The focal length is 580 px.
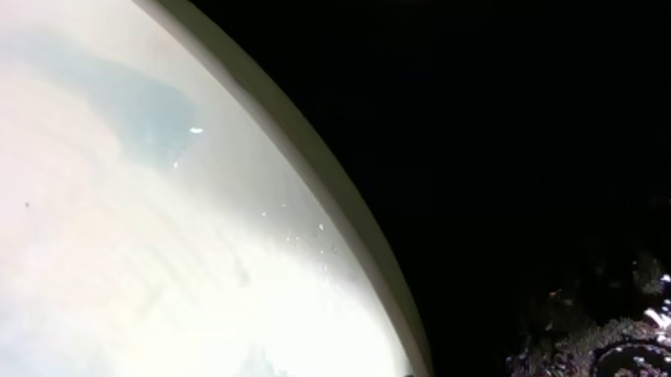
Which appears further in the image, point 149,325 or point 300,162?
point 149,325

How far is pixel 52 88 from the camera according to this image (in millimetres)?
100

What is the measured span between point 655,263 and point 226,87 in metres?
0.065

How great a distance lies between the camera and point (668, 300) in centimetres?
7.6

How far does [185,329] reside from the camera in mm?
114

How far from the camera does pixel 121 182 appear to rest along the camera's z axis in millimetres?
104

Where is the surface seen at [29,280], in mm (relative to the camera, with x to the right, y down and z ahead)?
(-60, 18, 124)

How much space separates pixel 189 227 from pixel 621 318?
0.232 ft

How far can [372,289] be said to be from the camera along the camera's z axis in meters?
0.091

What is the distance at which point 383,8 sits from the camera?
0.076 meters

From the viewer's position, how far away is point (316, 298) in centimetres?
9.8

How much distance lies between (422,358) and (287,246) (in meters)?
0.028

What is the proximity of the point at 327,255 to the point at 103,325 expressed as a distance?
0.185ft

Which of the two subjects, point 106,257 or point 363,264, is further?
point 106,257

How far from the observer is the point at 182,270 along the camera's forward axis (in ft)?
0.352

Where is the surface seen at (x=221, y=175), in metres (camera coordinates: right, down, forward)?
(-0.017, -0.002, 0.094)

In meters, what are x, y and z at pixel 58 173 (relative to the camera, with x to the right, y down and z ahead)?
(-0.047, -0.002, 0.108)

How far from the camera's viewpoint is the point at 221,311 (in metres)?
0.108

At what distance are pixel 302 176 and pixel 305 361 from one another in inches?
1.47

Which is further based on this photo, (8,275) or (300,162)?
(8,275)

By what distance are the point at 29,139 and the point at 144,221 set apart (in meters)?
0.023
